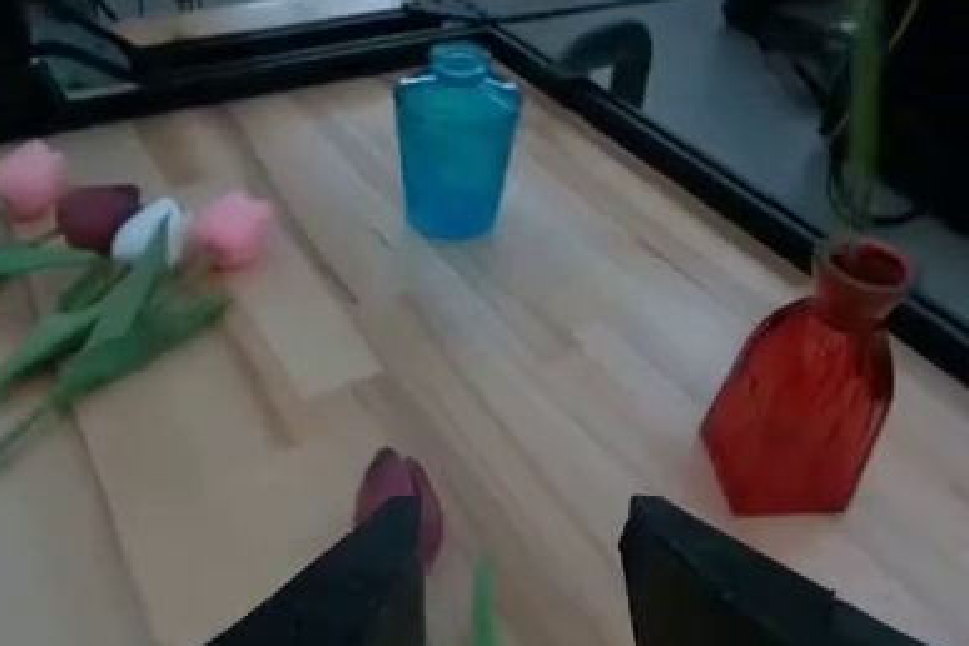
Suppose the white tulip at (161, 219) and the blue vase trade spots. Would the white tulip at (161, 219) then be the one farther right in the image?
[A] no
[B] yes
[B] yes
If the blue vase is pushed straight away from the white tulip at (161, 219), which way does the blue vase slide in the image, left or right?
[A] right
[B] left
[A] right
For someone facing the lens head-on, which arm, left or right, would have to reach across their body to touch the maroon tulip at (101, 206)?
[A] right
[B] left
[B] left
